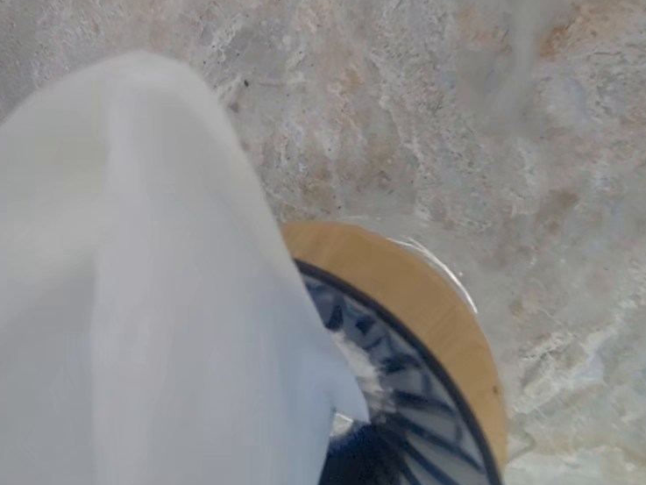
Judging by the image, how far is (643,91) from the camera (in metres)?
0.25

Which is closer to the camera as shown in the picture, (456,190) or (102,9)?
(456,190)

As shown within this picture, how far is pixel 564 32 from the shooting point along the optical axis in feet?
0.84

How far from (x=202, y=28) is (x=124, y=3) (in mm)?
46

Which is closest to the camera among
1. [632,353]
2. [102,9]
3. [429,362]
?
[429,362]

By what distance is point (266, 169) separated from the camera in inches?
11.14

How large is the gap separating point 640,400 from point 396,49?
165mm

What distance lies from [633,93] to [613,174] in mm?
29

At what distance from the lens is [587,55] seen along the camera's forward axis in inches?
9.99

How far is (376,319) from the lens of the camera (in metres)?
0.10

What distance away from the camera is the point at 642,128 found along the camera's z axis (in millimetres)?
252

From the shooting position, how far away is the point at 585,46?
0.25 m

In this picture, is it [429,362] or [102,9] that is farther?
[102,9]

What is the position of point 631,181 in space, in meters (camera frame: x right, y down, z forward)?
(0.115, -0.021, 0.254)

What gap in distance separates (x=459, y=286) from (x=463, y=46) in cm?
9.4

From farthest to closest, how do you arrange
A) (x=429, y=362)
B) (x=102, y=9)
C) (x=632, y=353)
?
(x=102, y=9), (x=632, y=353), (x=429, y=362)

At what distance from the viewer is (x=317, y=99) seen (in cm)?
27.6

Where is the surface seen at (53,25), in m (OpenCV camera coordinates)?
(-0.147, -0.110, 0.302)

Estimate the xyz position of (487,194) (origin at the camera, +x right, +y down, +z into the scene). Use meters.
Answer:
(0.065, -0.018, 0.264)

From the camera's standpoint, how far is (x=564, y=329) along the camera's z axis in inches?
10.30

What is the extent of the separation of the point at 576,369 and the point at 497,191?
0.07m

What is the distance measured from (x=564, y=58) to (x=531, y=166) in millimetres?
40
